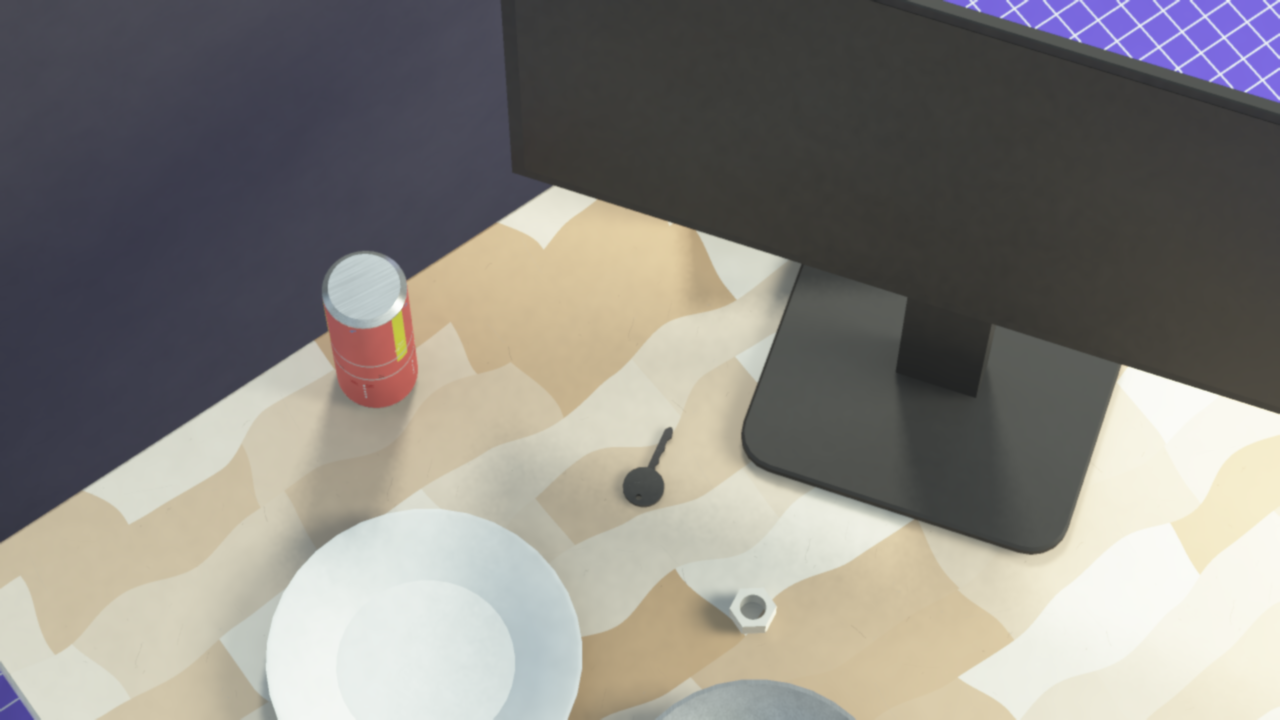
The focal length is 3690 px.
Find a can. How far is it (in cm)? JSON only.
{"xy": [370, 329], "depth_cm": 228.2}
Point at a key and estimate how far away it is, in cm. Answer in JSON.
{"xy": [647, 478], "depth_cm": 237.6}
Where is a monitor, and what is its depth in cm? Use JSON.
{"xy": [932, 212], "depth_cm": 215.6}
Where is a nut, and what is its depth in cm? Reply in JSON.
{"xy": [757, 598], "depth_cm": 233.7}
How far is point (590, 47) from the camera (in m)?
2.118
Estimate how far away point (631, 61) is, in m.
2.117
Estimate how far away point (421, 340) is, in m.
2.419
